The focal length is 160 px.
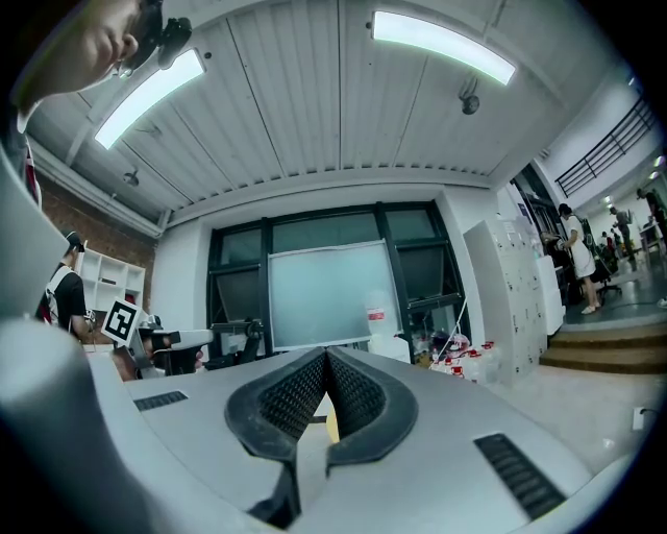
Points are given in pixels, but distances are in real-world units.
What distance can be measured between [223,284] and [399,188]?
109.83 inches

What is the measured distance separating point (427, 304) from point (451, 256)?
0.79m

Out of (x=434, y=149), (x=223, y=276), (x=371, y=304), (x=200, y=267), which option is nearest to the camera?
(x=371, y=304)

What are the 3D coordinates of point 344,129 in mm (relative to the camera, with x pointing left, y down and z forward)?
(-137, -1398, 1288)

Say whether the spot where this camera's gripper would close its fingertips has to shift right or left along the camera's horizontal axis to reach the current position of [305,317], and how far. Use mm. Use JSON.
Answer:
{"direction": "left", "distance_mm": 299}

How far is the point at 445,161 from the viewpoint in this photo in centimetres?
165.5

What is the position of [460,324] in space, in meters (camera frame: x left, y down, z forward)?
(-1.804, 0.794, 1.766)

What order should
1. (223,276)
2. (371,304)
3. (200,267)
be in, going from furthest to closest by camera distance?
(223,276)
(200,267)
(371,304)

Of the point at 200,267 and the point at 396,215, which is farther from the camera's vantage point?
the point at 396,215

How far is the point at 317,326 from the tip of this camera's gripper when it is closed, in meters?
1.85

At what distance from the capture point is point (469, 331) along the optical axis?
5.216 feet

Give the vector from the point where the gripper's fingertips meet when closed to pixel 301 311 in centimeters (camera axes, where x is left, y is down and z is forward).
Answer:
(35.2, 47.8, 177.0)

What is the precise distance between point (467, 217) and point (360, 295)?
73.29 inches

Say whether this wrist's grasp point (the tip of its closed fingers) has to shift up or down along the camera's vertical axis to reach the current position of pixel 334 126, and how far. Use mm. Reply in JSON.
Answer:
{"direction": "up", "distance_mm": 1449}

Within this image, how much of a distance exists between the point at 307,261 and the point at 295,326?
0.84m

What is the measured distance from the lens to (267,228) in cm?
209.8

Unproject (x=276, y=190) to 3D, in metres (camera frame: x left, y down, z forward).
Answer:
(0.690, -0.991, 1.828)

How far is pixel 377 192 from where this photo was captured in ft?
6.31

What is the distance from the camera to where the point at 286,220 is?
2.17 metres

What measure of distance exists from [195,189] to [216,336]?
206.2cm

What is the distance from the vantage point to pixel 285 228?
7.291 ft

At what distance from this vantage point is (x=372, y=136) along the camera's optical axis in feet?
4.49

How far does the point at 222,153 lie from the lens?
4.202 feet

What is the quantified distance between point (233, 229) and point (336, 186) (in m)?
1.66

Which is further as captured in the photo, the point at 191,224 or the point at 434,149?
the point at 191,224

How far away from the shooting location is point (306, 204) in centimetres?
202.2
